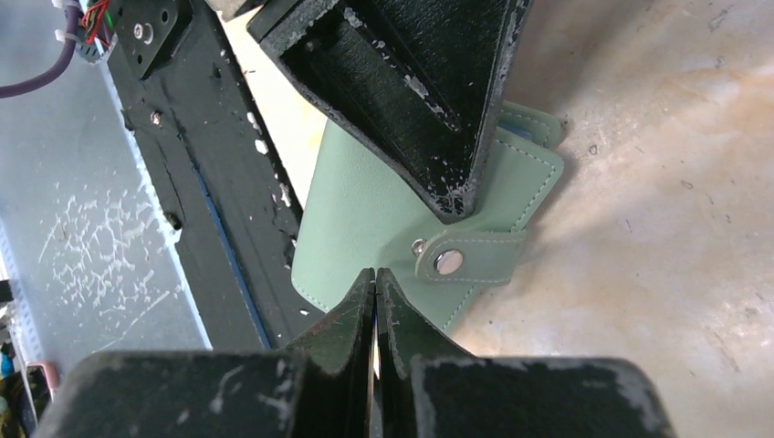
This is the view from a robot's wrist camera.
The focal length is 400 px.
**Question:** What is the forward (approach-axis) distance from the jaw tips to the wallet near (369,225) (centimeters)? Digits only.
**Answer:** 1.7

**Question:** Quick one: lateral offset from the jaws to the wallet near (369,225) (centimeters)?
**Answer:** 0.3 to the left

